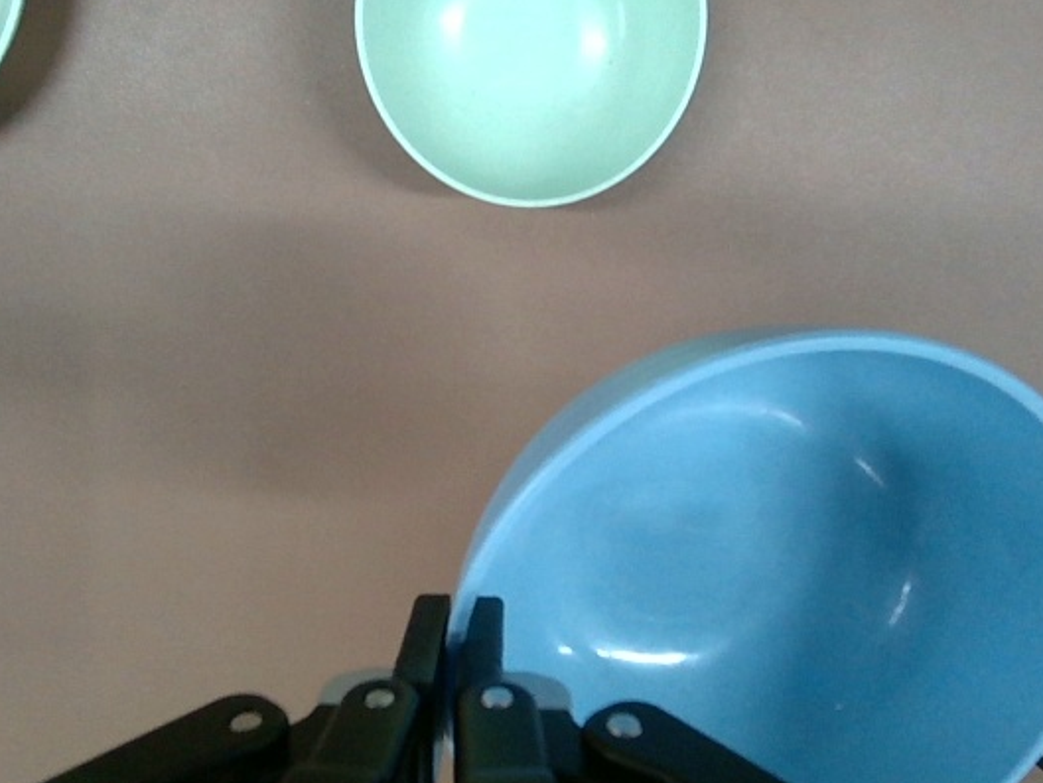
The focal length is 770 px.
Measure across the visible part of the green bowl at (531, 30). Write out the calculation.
Actual size ≈ 13.3 cm
Edge pixels: (359, 52), (702, 52)
Size in the image = 702 - 359 = 343 px
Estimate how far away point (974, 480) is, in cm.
16.2
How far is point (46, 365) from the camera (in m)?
0.371
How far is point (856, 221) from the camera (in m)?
0.380
